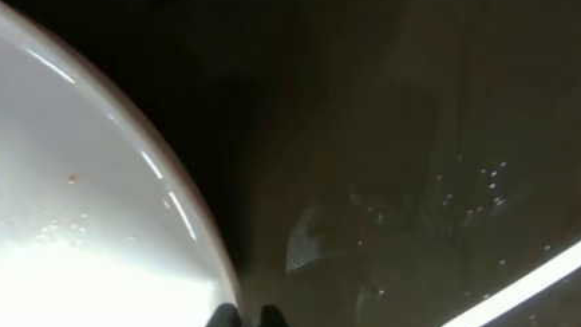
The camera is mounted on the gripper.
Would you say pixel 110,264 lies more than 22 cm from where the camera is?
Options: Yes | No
No

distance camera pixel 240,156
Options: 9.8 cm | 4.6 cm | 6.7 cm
9.8 cm

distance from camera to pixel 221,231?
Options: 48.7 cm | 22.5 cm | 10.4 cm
10.4 cm

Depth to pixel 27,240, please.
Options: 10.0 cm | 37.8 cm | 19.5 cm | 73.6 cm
10.0 cm

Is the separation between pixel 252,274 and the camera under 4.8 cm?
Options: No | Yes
No

